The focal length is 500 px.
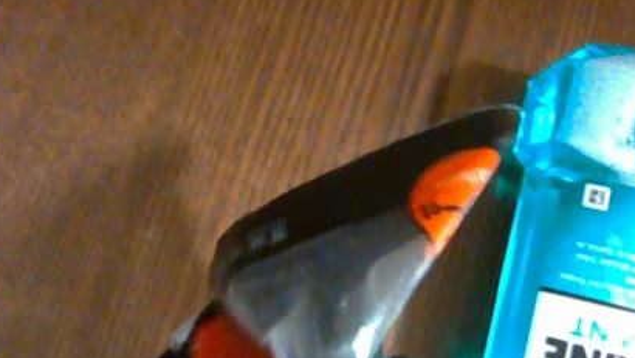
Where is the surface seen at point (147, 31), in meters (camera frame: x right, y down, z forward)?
(-0.054, -0.047, 0.164)

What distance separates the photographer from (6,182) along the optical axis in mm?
156

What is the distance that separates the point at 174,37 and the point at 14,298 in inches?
3.63

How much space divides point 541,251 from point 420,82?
67mm

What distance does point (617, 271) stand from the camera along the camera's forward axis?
12.5cm

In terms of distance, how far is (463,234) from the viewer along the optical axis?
16.0 cm

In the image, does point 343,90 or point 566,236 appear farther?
point 343,90

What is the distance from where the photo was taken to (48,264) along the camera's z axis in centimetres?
15.3

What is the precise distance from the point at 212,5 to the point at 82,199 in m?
0.073

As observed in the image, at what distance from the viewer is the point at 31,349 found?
5.87 inches

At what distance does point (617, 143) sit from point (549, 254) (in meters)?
0.035

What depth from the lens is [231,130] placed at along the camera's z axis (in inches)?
6.35

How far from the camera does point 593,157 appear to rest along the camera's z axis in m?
0.130

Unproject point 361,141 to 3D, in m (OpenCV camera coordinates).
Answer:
(0.015, -0.012, 0.163)

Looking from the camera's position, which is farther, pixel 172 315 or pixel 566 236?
pixel 172 315

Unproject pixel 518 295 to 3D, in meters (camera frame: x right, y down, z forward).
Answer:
(0.054, 0.031, 0.132)

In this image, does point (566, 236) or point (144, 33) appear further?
point (144, 33)

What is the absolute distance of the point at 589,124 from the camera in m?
0.131

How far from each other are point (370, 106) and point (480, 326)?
0.260ft

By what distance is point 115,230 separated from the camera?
15.5cm
